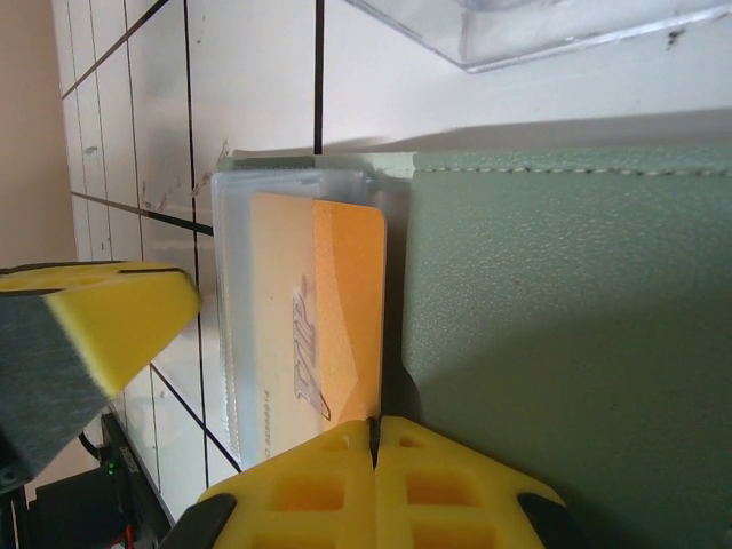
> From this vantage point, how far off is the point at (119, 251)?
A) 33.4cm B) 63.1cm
A) 33.4cm
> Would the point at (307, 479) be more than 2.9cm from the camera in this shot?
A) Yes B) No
A) Yes
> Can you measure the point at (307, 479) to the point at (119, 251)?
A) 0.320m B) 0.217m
A) 0.320m
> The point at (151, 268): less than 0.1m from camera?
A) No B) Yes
A) No
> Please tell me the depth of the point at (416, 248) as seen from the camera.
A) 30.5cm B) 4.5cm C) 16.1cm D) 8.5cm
D) 8.5cm
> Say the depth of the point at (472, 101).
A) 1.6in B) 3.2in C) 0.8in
B) 3.2in
